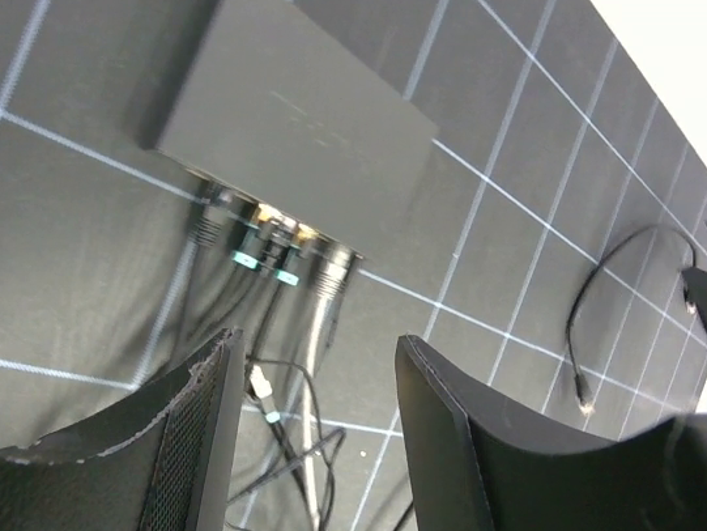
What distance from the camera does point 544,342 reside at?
20.23 inches

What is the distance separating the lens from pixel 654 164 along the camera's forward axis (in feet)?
1.920

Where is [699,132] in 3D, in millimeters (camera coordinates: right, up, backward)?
(406, 156, -619)

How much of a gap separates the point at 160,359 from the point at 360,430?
0.169 m

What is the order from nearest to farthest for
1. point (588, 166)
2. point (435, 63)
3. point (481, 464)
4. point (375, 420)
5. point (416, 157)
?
1. point (481, 464)
2. point (416, 157)
3. point (435, 63)
4. point (375, 420)
5. point (588, 166)

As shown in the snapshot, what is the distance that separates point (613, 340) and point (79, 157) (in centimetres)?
58.5

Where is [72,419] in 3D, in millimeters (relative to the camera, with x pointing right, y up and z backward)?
(-145, -79, -255)

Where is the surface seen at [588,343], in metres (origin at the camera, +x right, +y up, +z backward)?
(0.258, -0.085, -0.570)

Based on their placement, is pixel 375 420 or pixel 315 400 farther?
pixel 375 420

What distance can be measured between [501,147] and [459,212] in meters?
0.068

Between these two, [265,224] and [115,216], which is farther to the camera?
[265,224]

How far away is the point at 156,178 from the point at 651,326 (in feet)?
2.087

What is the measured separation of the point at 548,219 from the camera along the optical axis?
48.1cm

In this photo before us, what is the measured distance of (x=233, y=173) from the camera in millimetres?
260

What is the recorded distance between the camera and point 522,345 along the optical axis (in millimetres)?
491

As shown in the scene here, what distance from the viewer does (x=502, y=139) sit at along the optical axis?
421 mm

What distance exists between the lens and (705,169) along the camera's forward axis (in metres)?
0.673

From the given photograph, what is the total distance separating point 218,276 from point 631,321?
0.533 meters

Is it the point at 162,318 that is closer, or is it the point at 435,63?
the point at 162,318

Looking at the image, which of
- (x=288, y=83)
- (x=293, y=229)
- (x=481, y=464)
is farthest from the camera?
(x=293, y=229)

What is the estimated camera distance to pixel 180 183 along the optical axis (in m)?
0.269

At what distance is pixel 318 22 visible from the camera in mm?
304

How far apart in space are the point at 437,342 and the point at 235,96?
252 mm
